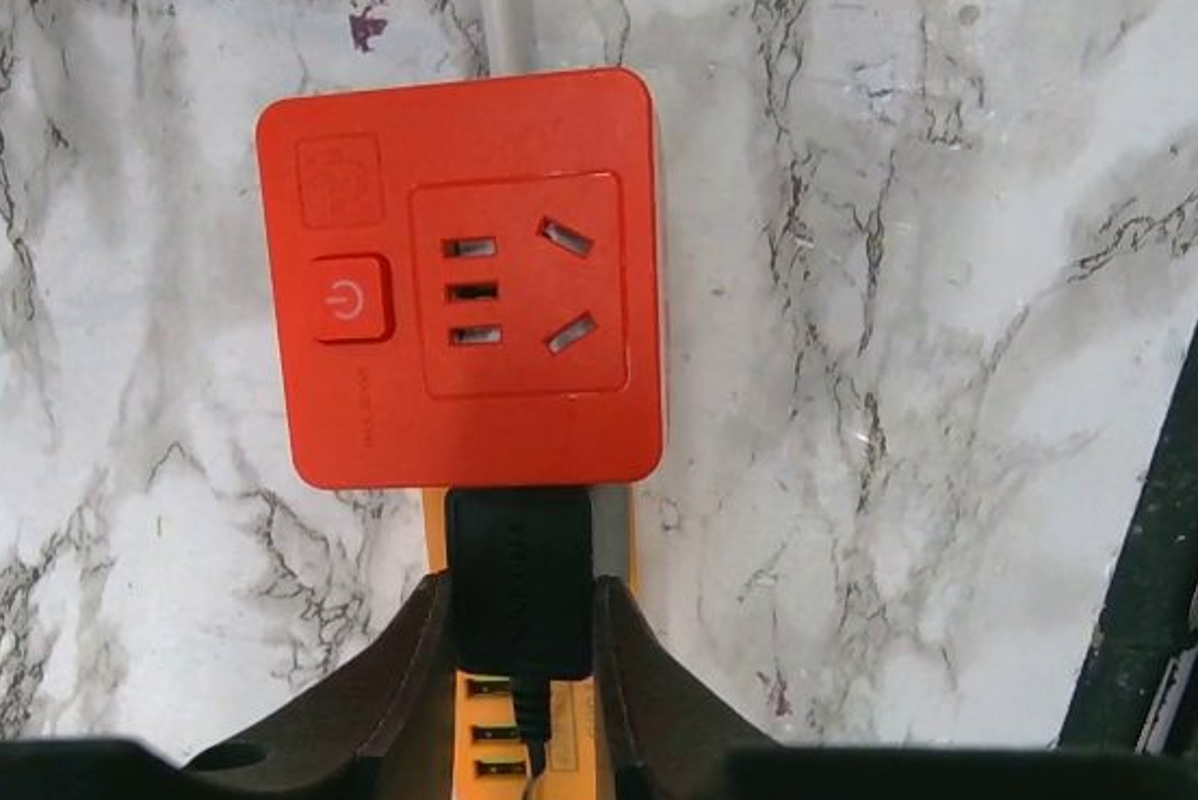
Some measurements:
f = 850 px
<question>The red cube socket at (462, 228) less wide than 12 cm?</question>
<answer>yes</answer>
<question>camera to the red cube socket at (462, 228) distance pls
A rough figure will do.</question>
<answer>That's 12 cm.</answer>
